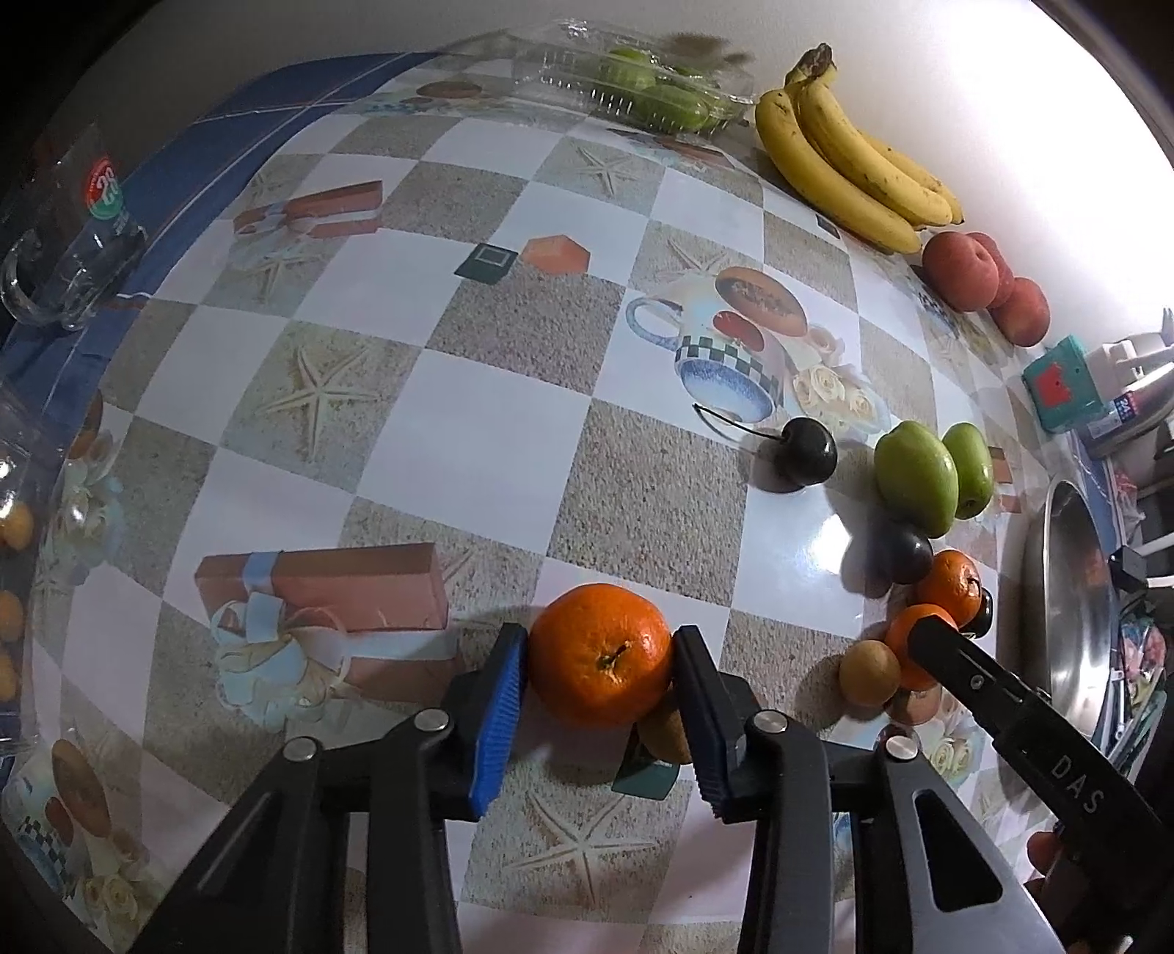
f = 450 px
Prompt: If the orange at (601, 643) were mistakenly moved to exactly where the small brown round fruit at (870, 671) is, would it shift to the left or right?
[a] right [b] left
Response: [a]

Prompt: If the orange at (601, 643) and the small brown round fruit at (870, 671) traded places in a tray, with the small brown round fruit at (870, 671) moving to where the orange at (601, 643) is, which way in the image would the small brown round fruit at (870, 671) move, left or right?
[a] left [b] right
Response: [a]

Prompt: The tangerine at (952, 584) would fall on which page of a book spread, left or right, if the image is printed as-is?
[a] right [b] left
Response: [a]

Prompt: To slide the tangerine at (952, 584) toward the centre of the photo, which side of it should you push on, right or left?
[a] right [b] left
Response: [a]

